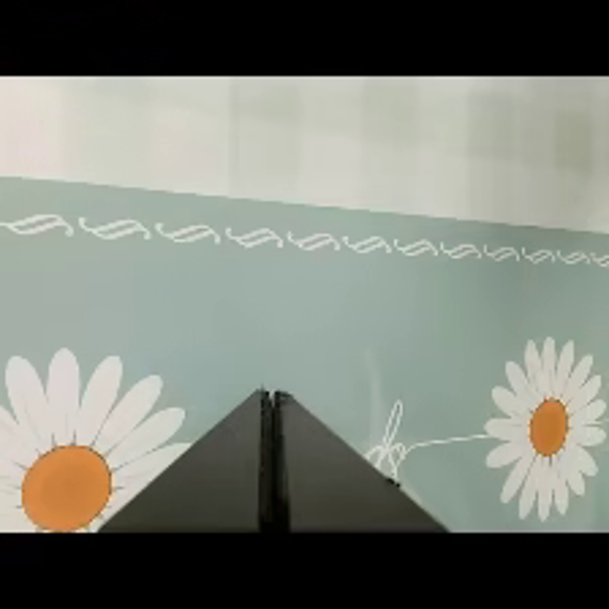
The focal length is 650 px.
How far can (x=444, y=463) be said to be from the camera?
1.285 feet

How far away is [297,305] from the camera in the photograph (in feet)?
1.11

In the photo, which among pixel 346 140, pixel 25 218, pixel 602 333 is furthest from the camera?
pixel 602 333

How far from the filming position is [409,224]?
1.223ft

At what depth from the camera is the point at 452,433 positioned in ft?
1.29

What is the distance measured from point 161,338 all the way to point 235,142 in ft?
0.33

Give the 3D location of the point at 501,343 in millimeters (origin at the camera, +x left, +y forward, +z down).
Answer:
(-137, 411, 18)

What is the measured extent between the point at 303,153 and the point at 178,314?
0.348ft

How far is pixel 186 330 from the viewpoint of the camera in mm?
311

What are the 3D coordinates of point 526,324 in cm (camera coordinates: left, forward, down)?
(-15.6, 42.1, 0.6)

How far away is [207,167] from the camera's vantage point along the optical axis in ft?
1.03

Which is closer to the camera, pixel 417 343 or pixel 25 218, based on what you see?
pixel 25 218

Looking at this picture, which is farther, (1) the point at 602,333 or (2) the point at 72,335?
(1) the point at 602,333

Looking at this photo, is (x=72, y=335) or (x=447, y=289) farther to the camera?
(x=447, y=289)

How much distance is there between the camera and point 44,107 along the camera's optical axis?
10.87 inches

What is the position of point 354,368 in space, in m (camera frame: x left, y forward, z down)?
(-0.039, 0.358, 0.029)

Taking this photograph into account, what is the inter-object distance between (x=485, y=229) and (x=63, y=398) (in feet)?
0.87

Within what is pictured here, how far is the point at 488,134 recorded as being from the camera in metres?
0.40

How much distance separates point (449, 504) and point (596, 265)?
0.649 feet

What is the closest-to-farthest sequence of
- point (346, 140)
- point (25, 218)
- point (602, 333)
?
point (25, 218) < point (346, 140) < point (602, 333)

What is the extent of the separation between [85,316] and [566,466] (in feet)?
1.10

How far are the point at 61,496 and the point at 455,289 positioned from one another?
24.5 centimetres

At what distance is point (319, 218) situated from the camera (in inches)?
13.54
